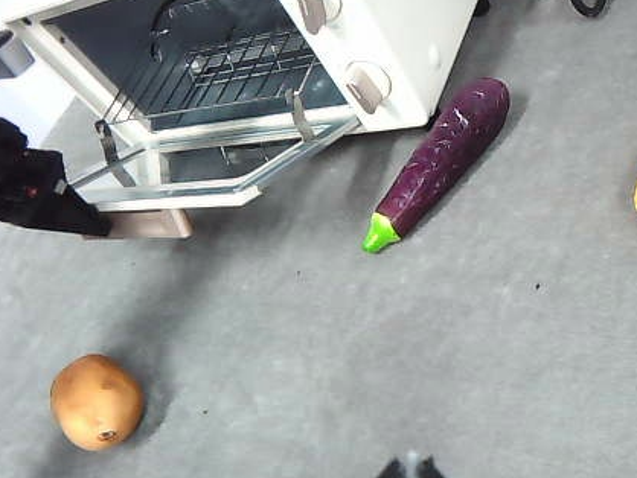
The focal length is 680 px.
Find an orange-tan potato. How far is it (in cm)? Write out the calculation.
Location: (96, 404)
Opposite edges: (62, 369), (129, 436)
Span in the image = sqrt((129 - 62)^2 + (436 - 369)^2) = 95 px
Real span: about 7.7 cm
Distance from the camera = focal length * real span / span in the image = 680 * 7.7 / 95 = 55.1 cm
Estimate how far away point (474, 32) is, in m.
0.635
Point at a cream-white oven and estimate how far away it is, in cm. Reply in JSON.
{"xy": [390, 31], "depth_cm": 49.6}
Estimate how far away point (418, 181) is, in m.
0.524
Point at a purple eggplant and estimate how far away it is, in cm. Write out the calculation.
Location: (435, 162)
Opposite edges: (368, 250), (502, 83)
Span in the image = sqrt((502 - 368)^2 + (250 - 83)^2) = 214 px
Real span: about 16.7 cm
Distance from the camera = focal length * real span / span in the image = 680 * 16.7 / 214 = 53.1 cm
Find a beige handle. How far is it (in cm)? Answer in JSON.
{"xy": [147, 224], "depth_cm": 54.9}
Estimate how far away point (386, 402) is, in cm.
47.0
